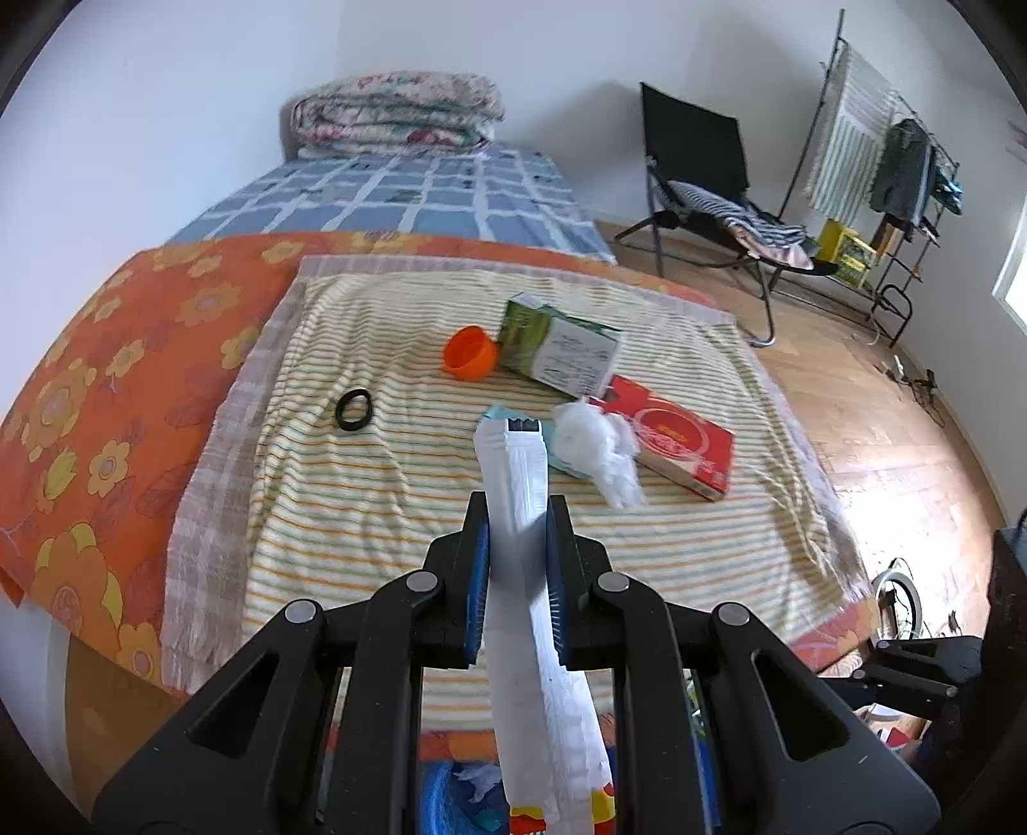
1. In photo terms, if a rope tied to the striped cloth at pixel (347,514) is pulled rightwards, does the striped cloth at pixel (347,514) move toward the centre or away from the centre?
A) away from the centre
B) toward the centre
B) toward the centre
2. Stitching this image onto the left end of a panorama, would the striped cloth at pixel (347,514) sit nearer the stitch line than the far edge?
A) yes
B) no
B) no
